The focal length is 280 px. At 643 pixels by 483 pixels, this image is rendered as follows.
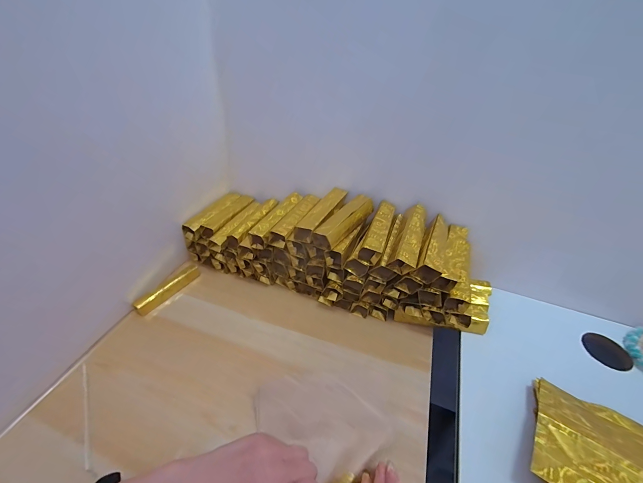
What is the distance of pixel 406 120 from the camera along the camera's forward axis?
1.05 m

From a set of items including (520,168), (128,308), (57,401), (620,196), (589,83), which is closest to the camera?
(57,401)

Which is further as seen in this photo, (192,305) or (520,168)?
(520,168)

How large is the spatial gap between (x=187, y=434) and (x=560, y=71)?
47.33 inches

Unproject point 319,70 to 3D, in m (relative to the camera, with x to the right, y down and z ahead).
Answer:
(-0.007, -0.555, 0.915)

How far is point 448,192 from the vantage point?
1083 mm

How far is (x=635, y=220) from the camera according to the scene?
2.151 ft

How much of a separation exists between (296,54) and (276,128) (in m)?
0.22

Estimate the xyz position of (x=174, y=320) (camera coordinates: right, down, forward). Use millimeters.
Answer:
(-231, 123, 442)

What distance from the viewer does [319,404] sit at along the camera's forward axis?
334 millimetres

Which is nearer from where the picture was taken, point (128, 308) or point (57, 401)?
point (57, 401)

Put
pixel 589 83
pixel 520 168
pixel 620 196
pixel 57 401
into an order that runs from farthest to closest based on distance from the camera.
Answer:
pixel 520 168, pixel 589 83, pixel 620 196, pixel 57 401

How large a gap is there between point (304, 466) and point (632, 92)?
107.4 cm

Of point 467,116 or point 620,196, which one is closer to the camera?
point 620,196

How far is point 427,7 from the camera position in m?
0.88

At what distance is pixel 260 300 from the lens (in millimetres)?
487

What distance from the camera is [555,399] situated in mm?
336

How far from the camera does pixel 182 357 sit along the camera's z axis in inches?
15.57

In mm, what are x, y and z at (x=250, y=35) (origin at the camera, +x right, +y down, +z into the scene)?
(-185, -540, 738)

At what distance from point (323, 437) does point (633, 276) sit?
2.502 feet

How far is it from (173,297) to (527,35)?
1166 mm

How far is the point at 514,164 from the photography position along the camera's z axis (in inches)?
36.46

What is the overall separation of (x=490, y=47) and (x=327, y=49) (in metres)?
0.52
